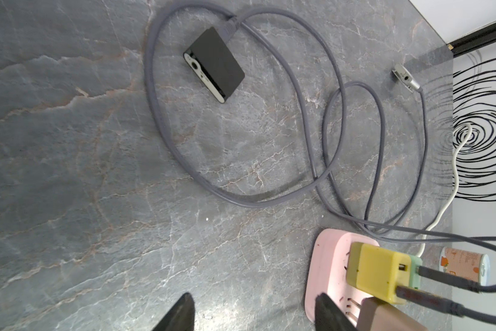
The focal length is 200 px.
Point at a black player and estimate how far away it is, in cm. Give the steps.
Location: (213, 70)
Opposite edges: (199, 78), (231, 53)
Apparent size = √((231 - 199)² + (78 - 53)²) = 41 px
True size ≈ 3.1 cm
Distance from the camera = focal length × true size / apparent size = 200 × 3.1 / 41 = 15.1 cm
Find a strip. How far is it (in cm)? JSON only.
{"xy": [326, 252], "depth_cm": 21.3}
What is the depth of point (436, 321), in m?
0.433
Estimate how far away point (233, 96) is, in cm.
17.4
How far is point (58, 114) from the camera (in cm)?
11.4
